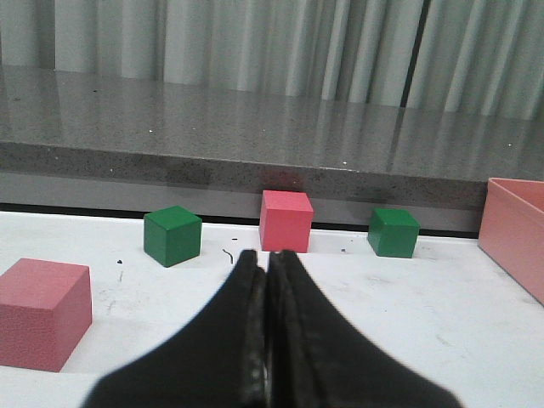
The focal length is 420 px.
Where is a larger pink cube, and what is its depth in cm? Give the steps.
Position in the image: (41, 310)
Endpoints: (46, 260), (46, 370)
Size in the image = 370 - 260 = 110 px
Physical size ~ 8.6 cm
Depth = focal length * physical size / size in the image = 420 * 8.6 / 110 = 32.8 cm
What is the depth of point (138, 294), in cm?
42.1
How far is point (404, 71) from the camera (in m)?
1.168
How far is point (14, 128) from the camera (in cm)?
56.9
